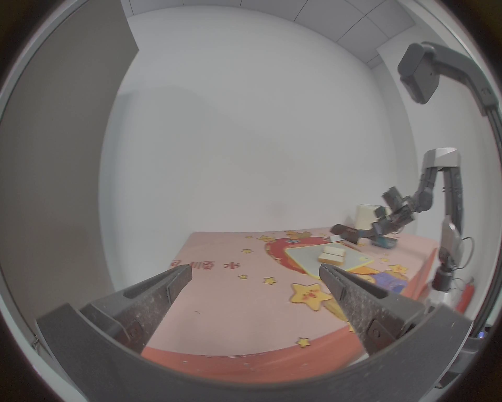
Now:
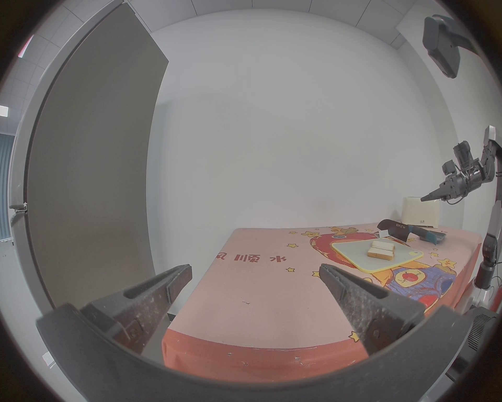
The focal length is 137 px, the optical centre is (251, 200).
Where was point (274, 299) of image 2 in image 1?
[226, 308]
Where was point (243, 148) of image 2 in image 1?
[203, 150]
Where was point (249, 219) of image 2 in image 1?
[205, 224]
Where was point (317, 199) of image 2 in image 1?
[273, 205]
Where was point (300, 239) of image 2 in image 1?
[255, 244]
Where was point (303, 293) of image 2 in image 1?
[254, 300]
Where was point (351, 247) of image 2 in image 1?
[303, 252]
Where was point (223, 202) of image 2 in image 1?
[179, 205]
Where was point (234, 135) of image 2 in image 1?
[194, 136]
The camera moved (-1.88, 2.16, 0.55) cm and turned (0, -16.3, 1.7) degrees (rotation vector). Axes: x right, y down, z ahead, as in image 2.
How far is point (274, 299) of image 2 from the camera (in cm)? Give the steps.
In image 1: (226, 308)
Lens distortion: too large to triangulate
Depth by eye ≈ 19.5 cm
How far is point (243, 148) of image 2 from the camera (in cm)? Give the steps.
In image 1: (203, 150)
Lens distortion: small
With the camera's turn undone = (203, 150) rotated by (0, 16.3, -1.7) degrees = (242, 154)
Shift in y = 154 - 148 = 6 px, too small to triangulate
Depth by eye ≈ 66.6 cm
